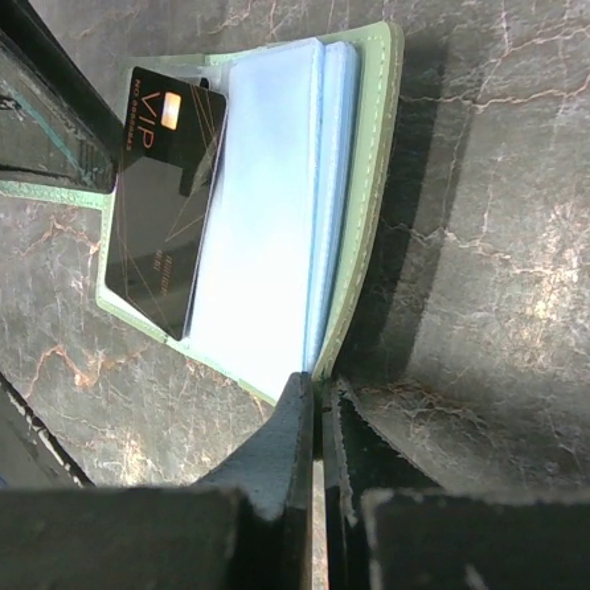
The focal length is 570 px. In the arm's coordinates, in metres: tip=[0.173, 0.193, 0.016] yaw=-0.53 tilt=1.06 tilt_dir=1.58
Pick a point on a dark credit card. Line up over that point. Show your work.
Dark credit card: at (175, 111)
Where the gripper would land: (352, 378)
Error right in the picture ≈ -0.056 m
Error up in the picture ≈ 0.081 m
Picture right, in the arm's axes = (cos(yaw), sin(yaw)) = (cos(-0.53), sin(-0.53)) = (0.863, -0.506)
Picture up, in the arm's axes = (-sin(yaw), cos(yaw)) = (0.506, 0.863)
Move = error right · picture right + error up · picture up = -0.056 · (0.863, -0.506) + 0.081 · (0.506, 0.863) = (-0.007, 0.098) m
New position = tip + move = (0.173, 0.193) + (-0.007, 0.098) = (0.166, 0.291) m
Distance to move = √((-0.007)² + 0.098²) = 0.098 m
Already lined up (within 0.02 m)? 0.098 ≥ 0.02, so no
